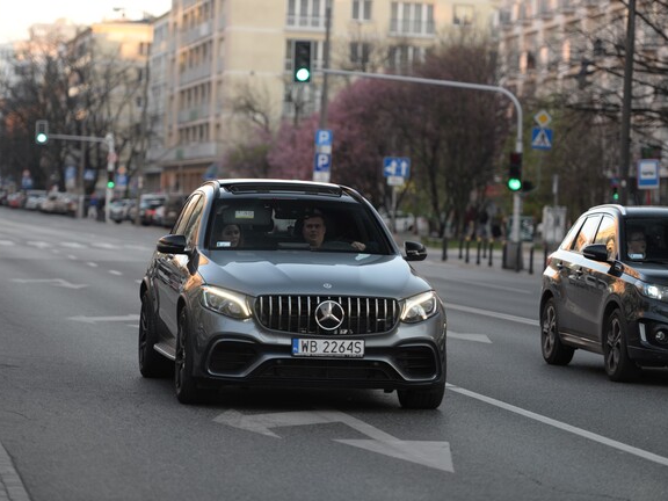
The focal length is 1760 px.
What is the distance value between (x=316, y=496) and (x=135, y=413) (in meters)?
3.32

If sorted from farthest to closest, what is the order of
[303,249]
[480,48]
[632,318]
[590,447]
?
1. [480,48]
2. [632,318]
3. [303,249]
4. [590,447]

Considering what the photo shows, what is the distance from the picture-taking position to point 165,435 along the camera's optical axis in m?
10.1

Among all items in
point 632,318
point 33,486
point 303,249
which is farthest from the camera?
point 632,318

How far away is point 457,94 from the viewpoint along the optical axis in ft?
232

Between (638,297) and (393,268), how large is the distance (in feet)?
10.9

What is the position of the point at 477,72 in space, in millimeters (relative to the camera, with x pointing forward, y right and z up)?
(72653, 5921, 7360)

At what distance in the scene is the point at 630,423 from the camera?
1135 centimetres

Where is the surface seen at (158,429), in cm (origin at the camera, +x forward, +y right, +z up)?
(1035, -104, -106)

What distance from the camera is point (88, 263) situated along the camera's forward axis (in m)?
37.0

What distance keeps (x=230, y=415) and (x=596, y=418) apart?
97.0 inches

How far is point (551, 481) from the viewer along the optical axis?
8693 millimetres

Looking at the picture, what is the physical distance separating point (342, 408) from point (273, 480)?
3.11 m

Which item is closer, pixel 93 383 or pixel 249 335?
pixel 249 335

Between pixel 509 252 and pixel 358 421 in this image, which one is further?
pixel 509 252

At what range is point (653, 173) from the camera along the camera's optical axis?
38501mm

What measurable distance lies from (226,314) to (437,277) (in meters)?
26.8

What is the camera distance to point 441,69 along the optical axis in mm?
72896

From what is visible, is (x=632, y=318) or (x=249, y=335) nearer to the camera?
(x=249, y=335)

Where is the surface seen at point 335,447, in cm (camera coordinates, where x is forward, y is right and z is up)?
(974, 1, -109)

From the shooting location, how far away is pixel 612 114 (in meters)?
42.9

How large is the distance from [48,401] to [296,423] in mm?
1989

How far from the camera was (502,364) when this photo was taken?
15726 mm
